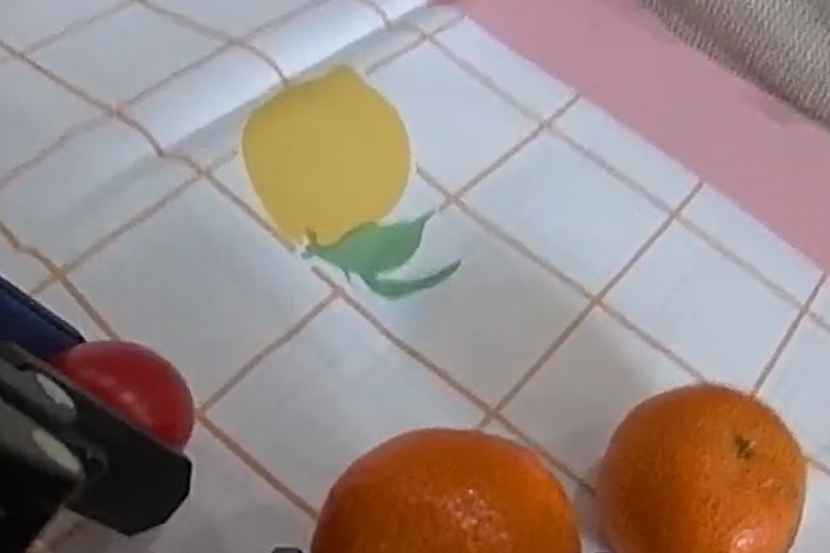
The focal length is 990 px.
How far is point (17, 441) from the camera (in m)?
0.099
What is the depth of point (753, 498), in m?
0.193
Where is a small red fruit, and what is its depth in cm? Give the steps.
Location: (132, 379)
Edges: (77, 346), (195, 420)
Apparent size = √((195 - 77)² + (420 - 346)²) = 139 px
True size ≈ 2.6 cm
Depth = focal length · true size / apparent size = 990 · 2.6 / 139 = 18.5 cm
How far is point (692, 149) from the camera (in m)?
0.310
